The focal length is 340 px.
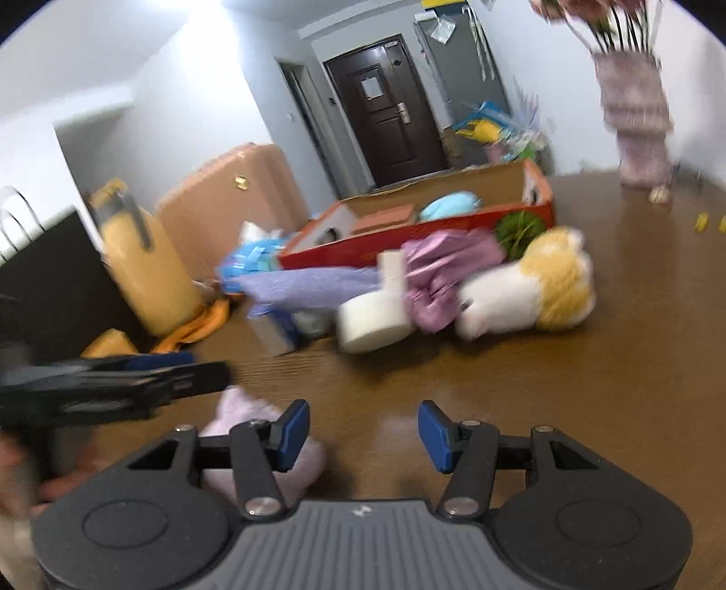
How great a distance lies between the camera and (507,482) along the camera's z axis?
0.156 m

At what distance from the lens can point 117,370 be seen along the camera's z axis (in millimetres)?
211

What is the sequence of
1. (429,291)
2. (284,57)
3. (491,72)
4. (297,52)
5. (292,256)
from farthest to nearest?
(297,52) → (284,57) → (491,72) → (292,256) → (429,291)

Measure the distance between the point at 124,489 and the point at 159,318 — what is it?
613 millimetres

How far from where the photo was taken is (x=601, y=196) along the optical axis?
40.0 centimetres

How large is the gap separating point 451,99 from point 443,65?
1.076 ft

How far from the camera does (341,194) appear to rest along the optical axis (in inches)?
149.34

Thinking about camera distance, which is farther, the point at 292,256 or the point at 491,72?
the point at 491,72

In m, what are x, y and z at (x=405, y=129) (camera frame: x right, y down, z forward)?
(0.569, -2.734, 4.050)

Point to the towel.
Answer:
[236, 409]

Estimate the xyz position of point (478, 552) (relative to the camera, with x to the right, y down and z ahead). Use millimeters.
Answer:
(19, 36, 44)

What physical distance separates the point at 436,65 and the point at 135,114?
304.5 centimetres

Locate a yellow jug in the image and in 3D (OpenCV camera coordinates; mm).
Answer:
(141,263), at (-405, -117, 510)

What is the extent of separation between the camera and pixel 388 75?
142.34 inches

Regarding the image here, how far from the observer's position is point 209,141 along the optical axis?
2.527 meters

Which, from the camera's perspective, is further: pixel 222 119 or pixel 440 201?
pixel 222 119

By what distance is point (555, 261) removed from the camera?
212 millimetres

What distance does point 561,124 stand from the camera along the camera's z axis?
1.221 m

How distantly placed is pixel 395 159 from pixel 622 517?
4.958 meters
